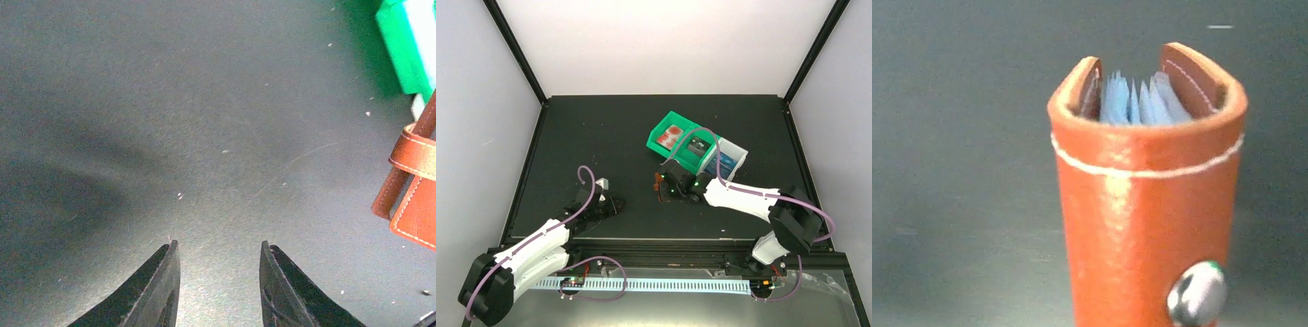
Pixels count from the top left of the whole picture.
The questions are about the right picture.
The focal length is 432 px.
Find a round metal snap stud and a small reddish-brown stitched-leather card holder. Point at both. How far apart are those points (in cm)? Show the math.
Round metal snap stud: at (1197, 293), depth ≈ 5.0 cm
Small reddish-brown stitched-leather card holder: at (1148, 256), depth ≈ 4.8 cm
Difference across the image ≈ 0.7 cm
Depth difference = 5.0 − 4.8 = 0.2 cm
Straight-line distance = √(difference across the image² + depth difference²) = √(0.7² + 0.2²) = 0.7 cm
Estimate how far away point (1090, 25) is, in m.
0.19
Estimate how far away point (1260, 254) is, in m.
0.16
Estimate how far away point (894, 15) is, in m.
0.23
